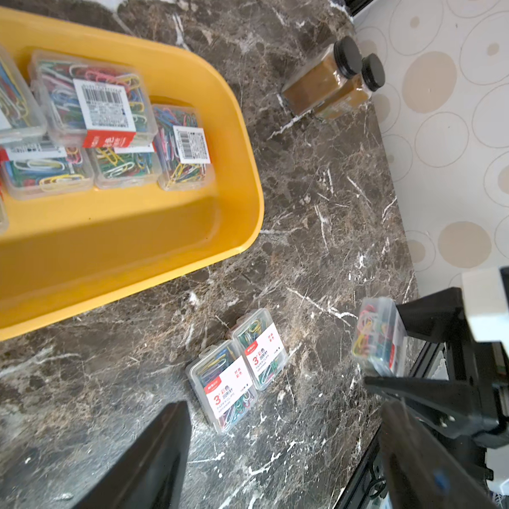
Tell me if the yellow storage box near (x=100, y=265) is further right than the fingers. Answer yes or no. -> No.
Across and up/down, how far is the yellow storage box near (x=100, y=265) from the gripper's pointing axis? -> 5.8 inches to the left, 0.9 inches down.
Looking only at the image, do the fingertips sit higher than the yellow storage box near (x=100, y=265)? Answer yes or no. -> No.
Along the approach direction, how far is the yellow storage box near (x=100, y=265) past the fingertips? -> Roughly 5.5 inches.
